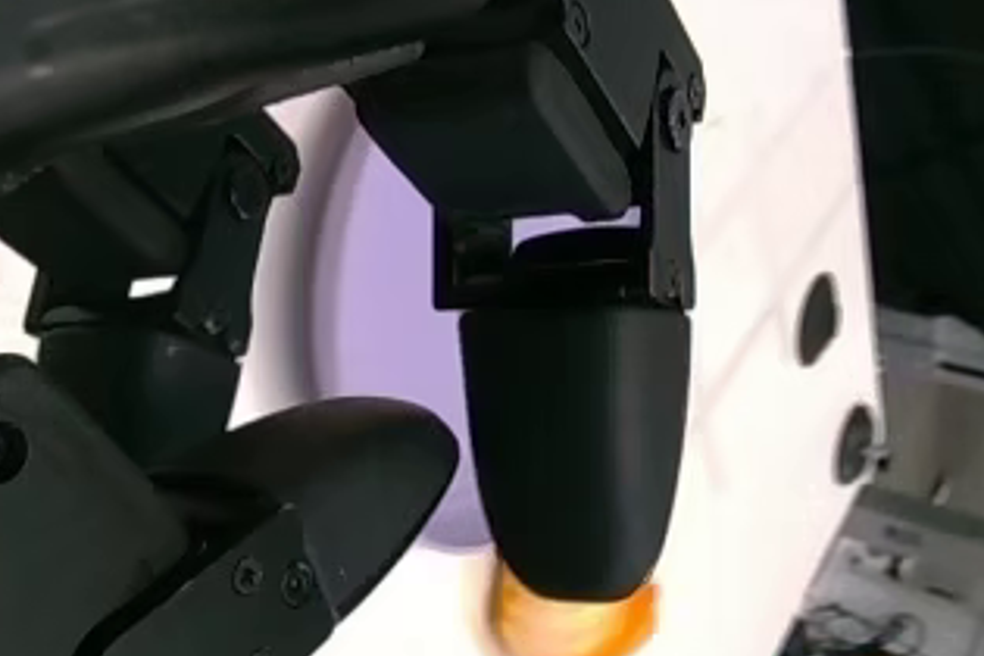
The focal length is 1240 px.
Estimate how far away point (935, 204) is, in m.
1.040
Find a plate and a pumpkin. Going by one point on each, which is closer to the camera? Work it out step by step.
Plate: pixel (342, 254), depth: about 35.5 cm
Pumpkin: pixel (566, 632), depth: about 48.8 cm
Comparison: 35.5 < 48.8
Closer to the camera: plate
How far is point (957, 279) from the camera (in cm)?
107.5
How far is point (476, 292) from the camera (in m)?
0.129
